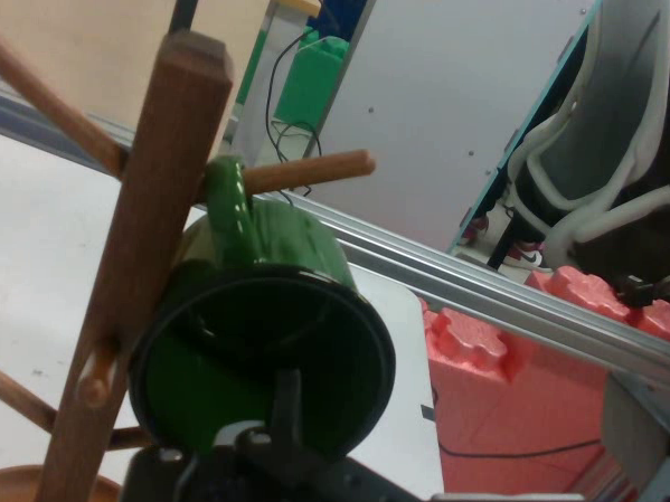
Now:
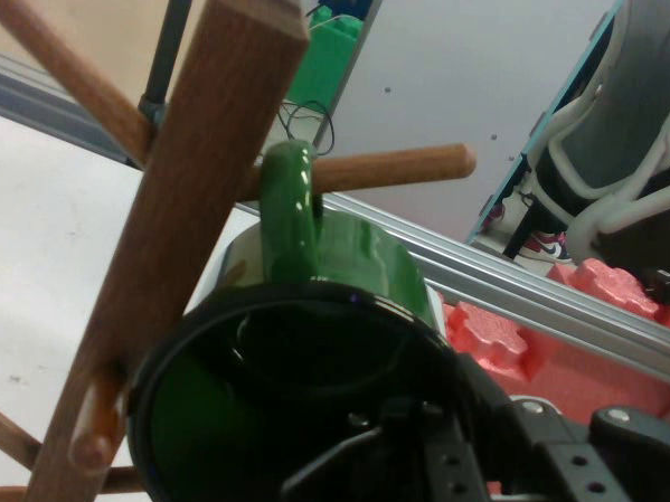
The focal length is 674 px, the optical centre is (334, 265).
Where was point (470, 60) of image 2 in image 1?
[446, 82]
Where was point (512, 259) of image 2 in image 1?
[495, 269]
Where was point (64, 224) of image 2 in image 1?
[74, 236]
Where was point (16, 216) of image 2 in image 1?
[31, 229]
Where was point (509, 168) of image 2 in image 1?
[486, 181]
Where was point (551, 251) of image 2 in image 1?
[532, 259]
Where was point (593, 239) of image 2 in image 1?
[569, 248]
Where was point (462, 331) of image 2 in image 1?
[445, 336]
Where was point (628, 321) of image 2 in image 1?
[598, 323]
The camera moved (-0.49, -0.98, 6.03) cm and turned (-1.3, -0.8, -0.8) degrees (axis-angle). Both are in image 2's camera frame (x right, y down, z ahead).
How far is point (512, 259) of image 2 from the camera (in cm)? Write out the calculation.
In image 1: (495, 269)
Lens distortion: small
Without the rotation = (495, 269) rotated by (1.3, 0.8, 0.8) degrees = (505, 256)
Parallax in x = 505 - 512 = -7 px, too small to triangulate
Estimated depth ≈ 199.1 cm
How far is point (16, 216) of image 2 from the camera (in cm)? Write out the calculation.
In image 1: (31, 229)
Lens distortion: small
Without the rotation = (31, 229) rotated by (1.3, 0.8, 0.8) degrees = (42, 210)
Parallax in x = 42 - 16 = 26 px
Pixels from centre = 42 - 334 = -292 px
Depth = (focal length × move right - pixels from centre × move ahead) / parallax = (674 × (-0.49) - (-292) × 6.03) / 26 = (-330.26 - (-1760.76)) / 26 = 1430.5 / 26 = 55.0 cm
